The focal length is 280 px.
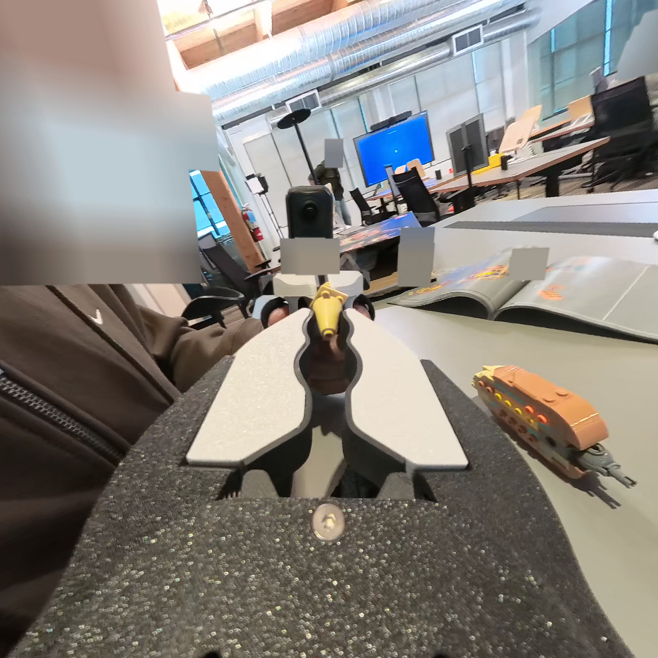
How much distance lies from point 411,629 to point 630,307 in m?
0.326

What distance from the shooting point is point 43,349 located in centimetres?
17.4

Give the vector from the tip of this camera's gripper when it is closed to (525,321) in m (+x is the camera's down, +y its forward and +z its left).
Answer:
(0.001, 0.145, -0.206)

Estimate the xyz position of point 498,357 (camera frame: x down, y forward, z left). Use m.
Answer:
(0.027, 0.257, -0.158)

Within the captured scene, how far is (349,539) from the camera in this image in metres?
0.048

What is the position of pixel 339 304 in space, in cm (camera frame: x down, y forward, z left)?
(-1.2, 13.9, -0.5)

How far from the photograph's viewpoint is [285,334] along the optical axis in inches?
4.17

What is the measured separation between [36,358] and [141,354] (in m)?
0.092

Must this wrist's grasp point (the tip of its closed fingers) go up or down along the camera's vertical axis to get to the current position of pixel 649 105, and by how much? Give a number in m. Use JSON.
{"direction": "up", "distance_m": 1.947}

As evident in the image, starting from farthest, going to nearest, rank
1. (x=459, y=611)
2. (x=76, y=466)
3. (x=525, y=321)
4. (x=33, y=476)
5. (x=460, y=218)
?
(x=460, y=218)
(x=525, y=321)
(x=76, y=466)
(x=33, y=476)
(x=459, y=611)

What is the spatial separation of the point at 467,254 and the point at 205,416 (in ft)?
1.835

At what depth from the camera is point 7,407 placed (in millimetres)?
136

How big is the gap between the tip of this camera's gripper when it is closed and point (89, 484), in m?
0.170

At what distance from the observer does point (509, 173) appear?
2.109 meters

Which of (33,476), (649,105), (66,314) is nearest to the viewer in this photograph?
(33,476)

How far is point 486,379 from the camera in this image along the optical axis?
0.632 feet

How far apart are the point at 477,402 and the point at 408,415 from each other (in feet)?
0.593

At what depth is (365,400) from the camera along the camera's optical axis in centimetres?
7.9

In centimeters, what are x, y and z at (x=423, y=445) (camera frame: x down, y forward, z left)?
(2.9, 6.8, -2.3)

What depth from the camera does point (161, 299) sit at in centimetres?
340.1

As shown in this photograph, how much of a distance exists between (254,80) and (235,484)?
5.418 metres

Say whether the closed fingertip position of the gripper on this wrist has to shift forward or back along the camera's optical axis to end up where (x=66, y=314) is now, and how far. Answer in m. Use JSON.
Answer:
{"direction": "forward", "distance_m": 0.055}

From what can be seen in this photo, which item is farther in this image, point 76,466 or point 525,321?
point 525,321

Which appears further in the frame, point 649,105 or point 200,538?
point 649,105

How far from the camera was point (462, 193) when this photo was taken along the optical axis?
2169mm

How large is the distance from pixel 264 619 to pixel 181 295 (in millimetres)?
4515

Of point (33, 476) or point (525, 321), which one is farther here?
point (525, 321)
